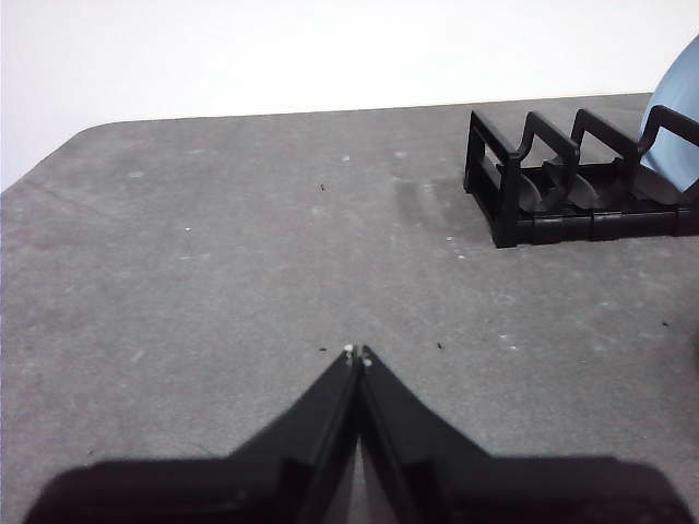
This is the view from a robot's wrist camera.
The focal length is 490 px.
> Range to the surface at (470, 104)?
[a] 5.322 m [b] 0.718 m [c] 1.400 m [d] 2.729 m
b
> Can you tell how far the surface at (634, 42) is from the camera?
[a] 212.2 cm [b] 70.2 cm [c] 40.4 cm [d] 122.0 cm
b
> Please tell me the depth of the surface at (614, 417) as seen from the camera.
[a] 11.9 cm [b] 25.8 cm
b
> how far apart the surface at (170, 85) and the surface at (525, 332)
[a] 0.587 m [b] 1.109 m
a
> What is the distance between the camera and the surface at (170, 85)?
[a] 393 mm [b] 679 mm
b
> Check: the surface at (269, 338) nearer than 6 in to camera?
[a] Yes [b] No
b
